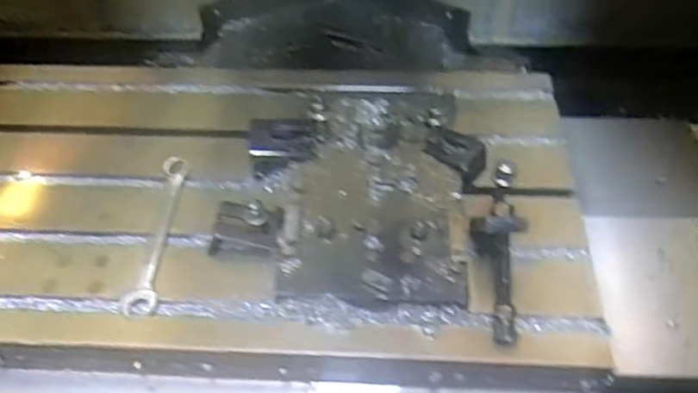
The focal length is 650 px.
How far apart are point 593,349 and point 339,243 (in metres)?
0.344

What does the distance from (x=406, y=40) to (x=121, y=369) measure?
1184mm

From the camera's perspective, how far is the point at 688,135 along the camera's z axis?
1.142 metres

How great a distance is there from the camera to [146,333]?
2.783ft

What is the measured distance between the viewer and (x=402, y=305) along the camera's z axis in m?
0.815

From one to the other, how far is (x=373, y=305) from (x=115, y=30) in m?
1.408

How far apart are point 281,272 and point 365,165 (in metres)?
0.219

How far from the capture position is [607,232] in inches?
39.40

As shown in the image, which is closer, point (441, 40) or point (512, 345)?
point (512, 345)

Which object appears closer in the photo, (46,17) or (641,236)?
(641,236)

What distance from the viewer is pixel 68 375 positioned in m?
0.854

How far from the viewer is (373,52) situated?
1.746m

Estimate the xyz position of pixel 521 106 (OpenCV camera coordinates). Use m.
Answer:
(0.283, -0.147, 1.065)

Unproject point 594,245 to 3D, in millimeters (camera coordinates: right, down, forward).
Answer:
(377, 75, 1000)

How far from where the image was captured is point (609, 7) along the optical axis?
161.3 centimetres

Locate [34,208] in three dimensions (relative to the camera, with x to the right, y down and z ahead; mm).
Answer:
(-471, 19, 972)

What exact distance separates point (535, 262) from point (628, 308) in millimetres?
207

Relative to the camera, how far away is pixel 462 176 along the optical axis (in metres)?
0.933

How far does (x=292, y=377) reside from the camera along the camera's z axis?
840mm

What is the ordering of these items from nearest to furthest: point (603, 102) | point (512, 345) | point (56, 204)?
point (512, 345)
point (56, 204)
point (603, 102)

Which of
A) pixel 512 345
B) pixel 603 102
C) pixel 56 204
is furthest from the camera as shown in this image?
pixel 603 102

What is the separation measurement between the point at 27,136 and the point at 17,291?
0.306m

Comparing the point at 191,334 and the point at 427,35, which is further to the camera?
the point at 427,35
